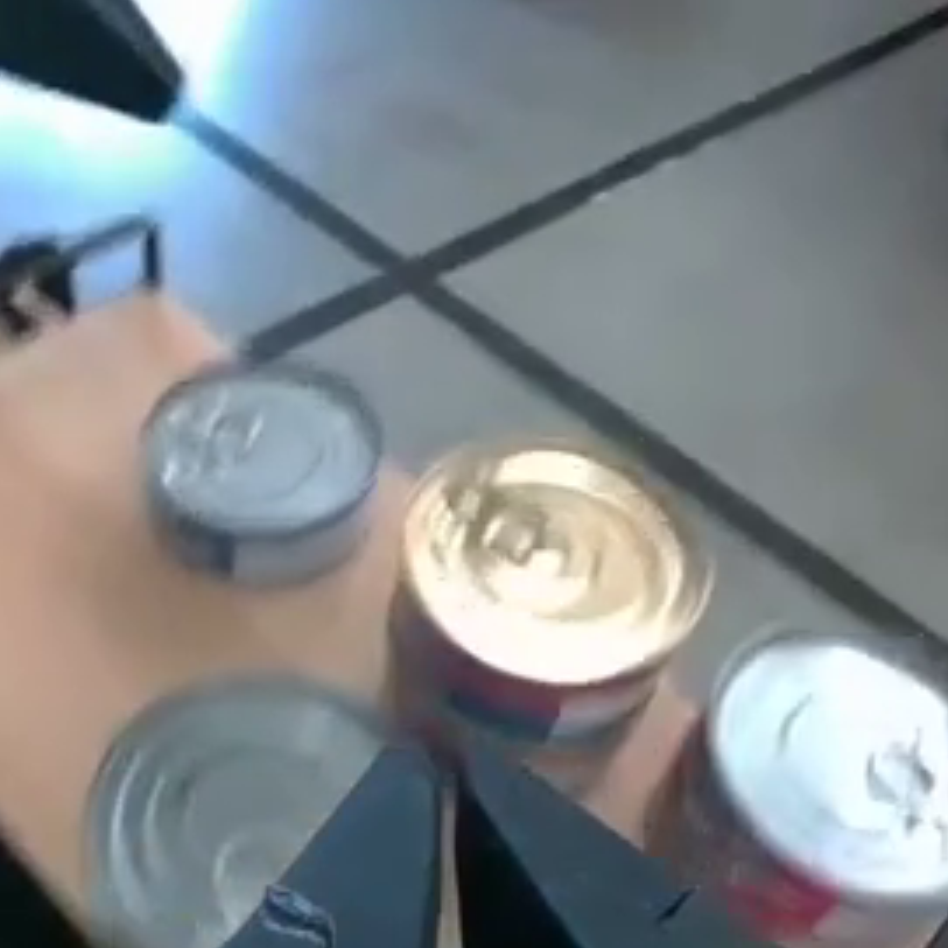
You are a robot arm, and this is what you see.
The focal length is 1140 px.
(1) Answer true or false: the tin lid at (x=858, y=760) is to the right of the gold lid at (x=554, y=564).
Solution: True.
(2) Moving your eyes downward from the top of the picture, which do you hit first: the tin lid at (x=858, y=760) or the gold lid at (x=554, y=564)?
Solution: The gold lid.
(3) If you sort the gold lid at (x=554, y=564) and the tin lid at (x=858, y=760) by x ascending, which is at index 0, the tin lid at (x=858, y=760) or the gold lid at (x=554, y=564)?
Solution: The gold lid.
